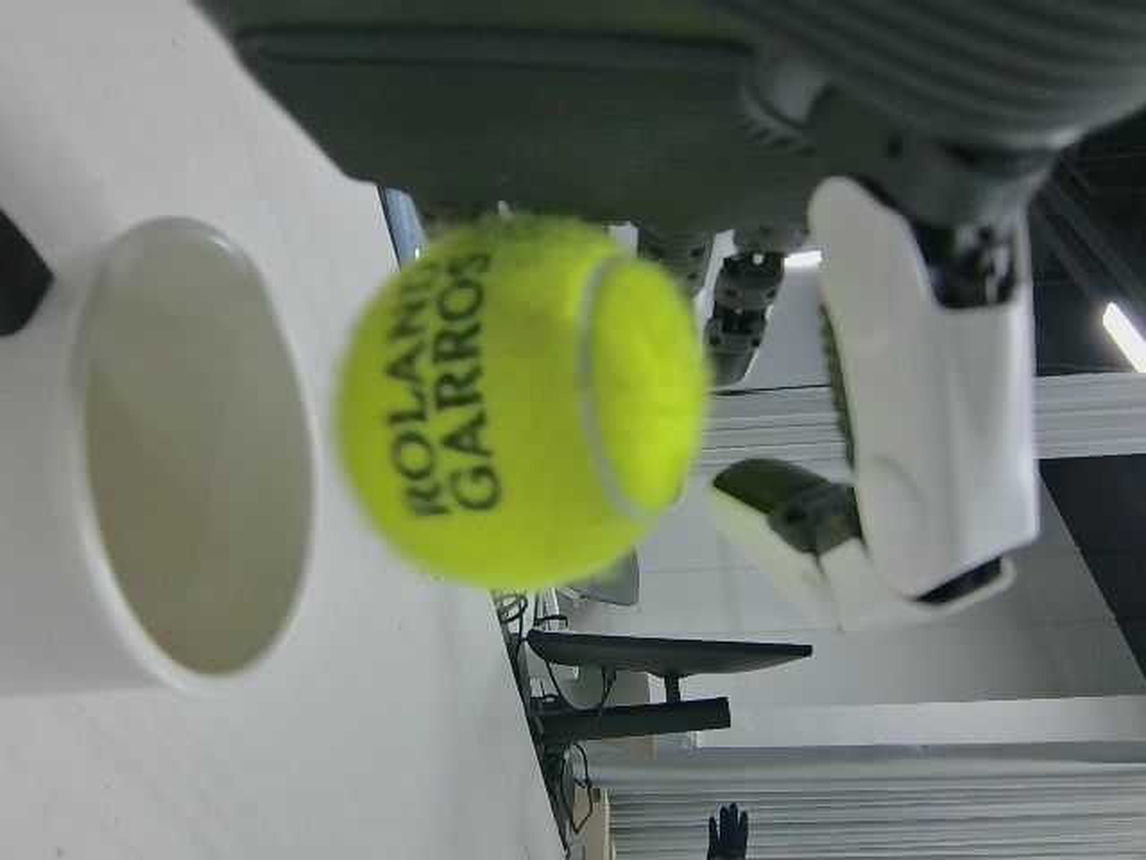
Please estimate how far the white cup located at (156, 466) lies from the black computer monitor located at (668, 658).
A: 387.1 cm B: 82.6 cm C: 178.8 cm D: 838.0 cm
B: 82.6 cm
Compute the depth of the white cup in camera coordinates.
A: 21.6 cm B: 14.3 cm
A: 21.6 cm
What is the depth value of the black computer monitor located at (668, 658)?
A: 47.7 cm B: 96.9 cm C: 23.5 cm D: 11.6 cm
B: 96.9 cm
